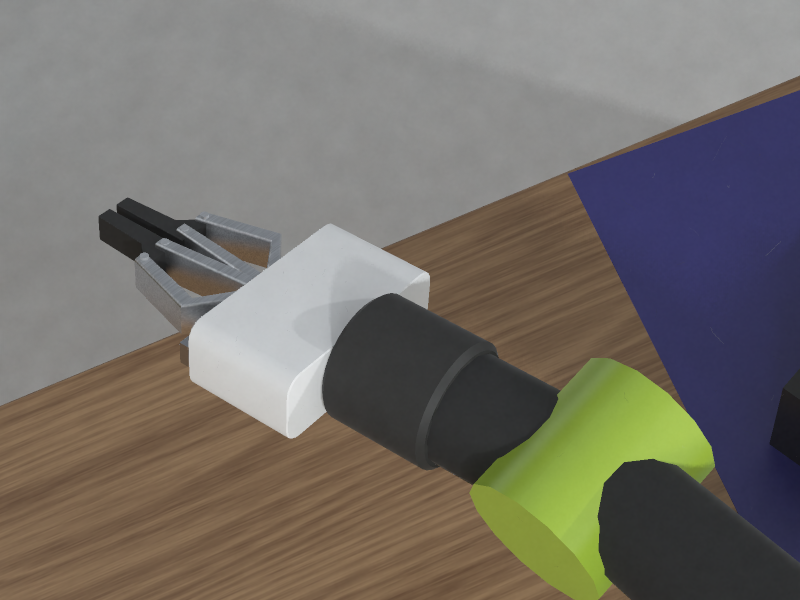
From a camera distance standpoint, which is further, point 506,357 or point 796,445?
point 506,357

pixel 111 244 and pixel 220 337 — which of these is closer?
pixel 220 337

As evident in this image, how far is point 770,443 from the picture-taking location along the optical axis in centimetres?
97.5

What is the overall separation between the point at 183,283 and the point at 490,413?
19.0 cm

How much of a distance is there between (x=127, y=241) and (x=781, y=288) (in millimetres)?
410

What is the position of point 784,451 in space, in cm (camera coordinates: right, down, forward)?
(22.2, 8.7, 97.0)

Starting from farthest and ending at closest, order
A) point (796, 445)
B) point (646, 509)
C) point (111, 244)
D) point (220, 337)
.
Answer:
point (796, 445) → point (111, 244) → point (220, 337) → point (646, 509)

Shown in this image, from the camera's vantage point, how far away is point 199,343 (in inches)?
30.73

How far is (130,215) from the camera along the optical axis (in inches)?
34.01

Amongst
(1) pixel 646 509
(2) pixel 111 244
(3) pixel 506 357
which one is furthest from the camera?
(3) pixel 506 357

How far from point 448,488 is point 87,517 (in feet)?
0.70

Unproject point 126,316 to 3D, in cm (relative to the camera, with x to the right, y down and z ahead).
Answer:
(-34.3, 2.1, 211.1)

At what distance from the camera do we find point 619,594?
37.10 inches

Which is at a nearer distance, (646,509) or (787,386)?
(646,509)

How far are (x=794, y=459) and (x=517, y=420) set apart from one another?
293mm

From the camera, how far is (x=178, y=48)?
7.575 ft

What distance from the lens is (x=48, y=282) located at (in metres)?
2.15

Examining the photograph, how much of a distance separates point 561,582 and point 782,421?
0.25m

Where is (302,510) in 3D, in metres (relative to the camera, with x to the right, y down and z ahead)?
(-0.057, 0.123, 0.985)

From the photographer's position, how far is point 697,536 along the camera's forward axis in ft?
2.23

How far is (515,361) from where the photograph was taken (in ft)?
3.34

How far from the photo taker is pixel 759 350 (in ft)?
3.30

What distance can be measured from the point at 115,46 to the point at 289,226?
0.40m
